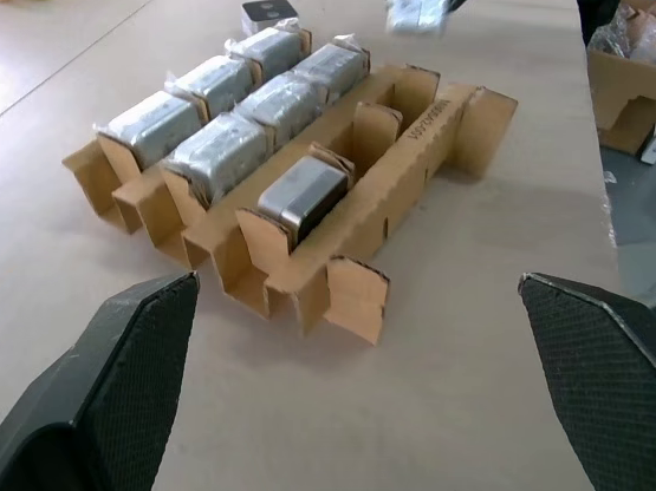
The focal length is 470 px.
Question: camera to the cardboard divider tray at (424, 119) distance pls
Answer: Approximately 252 mm.

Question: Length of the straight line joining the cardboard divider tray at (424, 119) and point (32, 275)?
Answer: Approximately 207 mm.

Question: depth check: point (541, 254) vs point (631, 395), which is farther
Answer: Point (541, 254).

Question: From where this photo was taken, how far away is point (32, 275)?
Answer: Approximately 207 mm.

